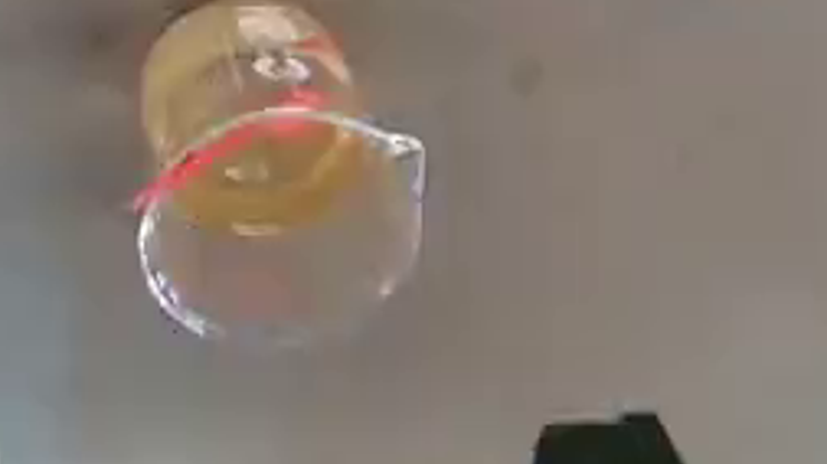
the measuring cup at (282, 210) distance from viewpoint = 0.405 m
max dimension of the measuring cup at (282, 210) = 0.107 m
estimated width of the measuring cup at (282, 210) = 0.074 m
